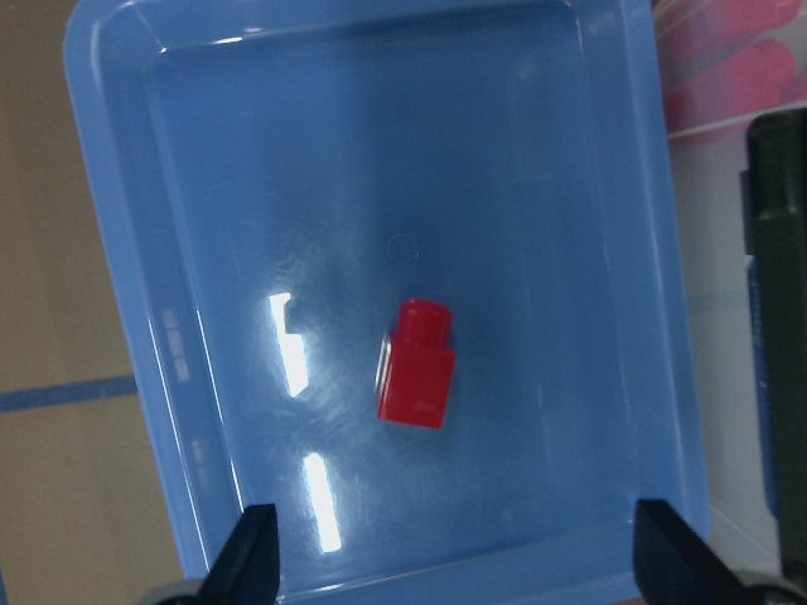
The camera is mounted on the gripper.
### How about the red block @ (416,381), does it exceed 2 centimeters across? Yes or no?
Yes.

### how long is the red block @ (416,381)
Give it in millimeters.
Taking its longest dimension, the red block @ (416,381) measures about 60 millimeters.

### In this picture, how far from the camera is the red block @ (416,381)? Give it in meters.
From where the picture was taken, the red block @ (416,381) is about 0.276 meters away.

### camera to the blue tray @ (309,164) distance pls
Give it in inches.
The blue tray @ (309,164) appears at a camera distance of 11.3 inches.

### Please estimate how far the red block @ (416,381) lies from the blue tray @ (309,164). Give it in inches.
The red block @ (416,381) and the blue tray @ (309,164) are 4.6 inches apart.

